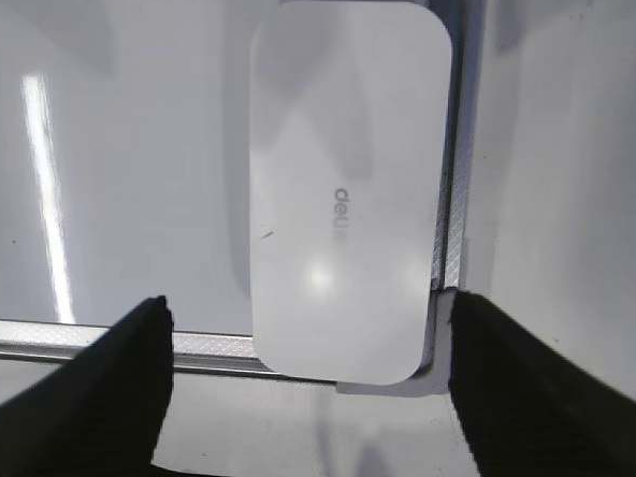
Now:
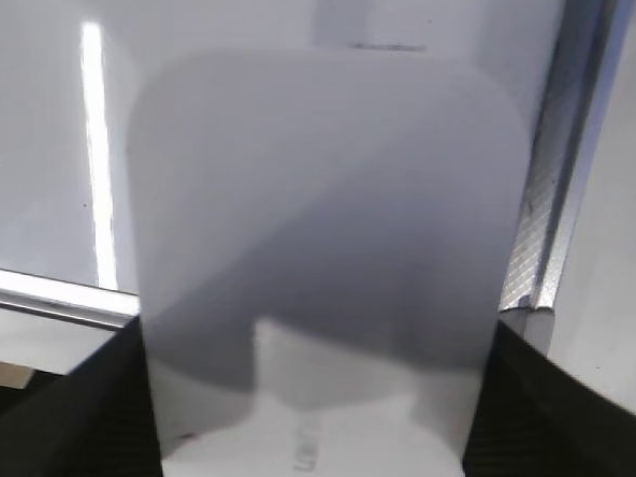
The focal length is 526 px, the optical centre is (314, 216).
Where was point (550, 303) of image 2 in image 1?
[455, 282]
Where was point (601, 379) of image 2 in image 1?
hidden
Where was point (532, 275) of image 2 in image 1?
[438, 259]
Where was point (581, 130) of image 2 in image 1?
[461, 123]
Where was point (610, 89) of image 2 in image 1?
[481, 85]
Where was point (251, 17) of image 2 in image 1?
[155, 47]
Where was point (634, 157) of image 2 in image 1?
[512, 143]
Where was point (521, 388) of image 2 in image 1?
on the gripper
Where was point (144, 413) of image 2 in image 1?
on the gripper
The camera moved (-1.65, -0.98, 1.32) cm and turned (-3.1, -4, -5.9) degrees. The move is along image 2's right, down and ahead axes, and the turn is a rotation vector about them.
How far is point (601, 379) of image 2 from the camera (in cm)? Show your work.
In image 1: hidden, so can't triangulate
Depth ≈ 20.9 cm
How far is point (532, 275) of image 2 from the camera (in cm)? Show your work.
In image 1: (438, 259)
Lens distortion: small
Without the rotation = (438, 259) rotated by (3.1, 4, 5.9) degrees = (473, 246)
Disparity in x = 473 - 532 = -59 px
Pixels from centre = 473 - 314 = 159 px
Depth = (focal length · move right - pixels from centre · move ahead) / disparity = (526 · (-1.65) - 159 · 1.32) / (-59) = (-867.9 - 209.88) / (-59) = -1077.78 / (-59) = 18.3 cm
